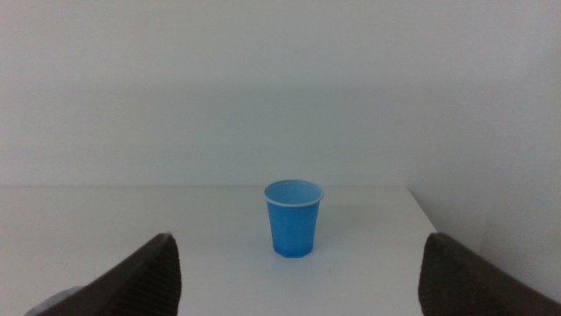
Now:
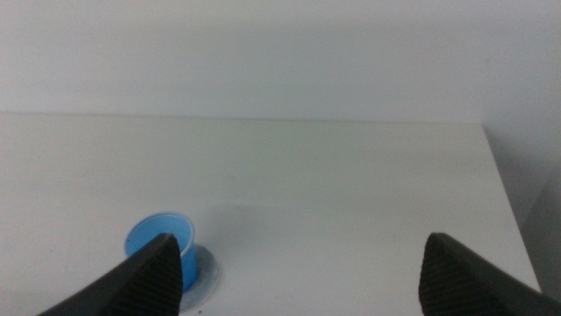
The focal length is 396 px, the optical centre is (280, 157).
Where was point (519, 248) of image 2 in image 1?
hidden
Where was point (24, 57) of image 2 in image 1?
out of view
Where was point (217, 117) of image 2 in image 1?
[139, 175]
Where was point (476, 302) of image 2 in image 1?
on the gripper
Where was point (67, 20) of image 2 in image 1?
out of view
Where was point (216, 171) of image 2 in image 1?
[128, 217]
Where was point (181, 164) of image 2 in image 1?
[90, 211]
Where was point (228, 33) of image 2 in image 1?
[156, 85]
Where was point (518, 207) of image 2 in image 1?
hidden
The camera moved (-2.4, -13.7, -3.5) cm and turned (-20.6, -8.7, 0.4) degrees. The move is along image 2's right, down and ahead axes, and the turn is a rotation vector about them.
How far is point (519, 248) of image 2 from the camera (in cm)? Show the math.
Same point in image 1: hidden, so can't triangulate
Estimated depth ≈ 47.5 cm
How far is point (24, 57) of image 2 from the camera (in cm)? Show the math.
Same point in image 1: out of view, so can't triangulate
Estimated depth ≈ 65.4 cm
